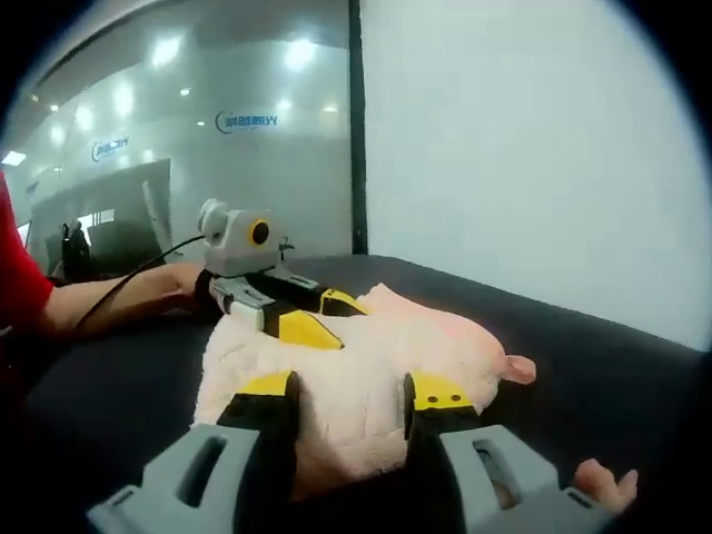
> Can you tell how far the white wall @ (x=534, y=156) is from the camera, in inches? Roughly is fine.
11
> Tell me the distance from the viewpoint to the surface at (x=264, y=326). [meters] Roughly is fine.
0.17
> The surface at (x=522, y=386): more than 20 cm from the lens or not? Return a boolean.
false
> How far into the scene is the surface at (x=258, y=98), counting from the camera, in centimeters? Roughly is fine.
71
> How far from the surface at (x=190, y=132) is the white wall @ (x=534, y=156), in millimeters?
1068
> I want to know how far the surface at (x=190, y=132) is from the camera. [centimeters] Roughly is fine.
64
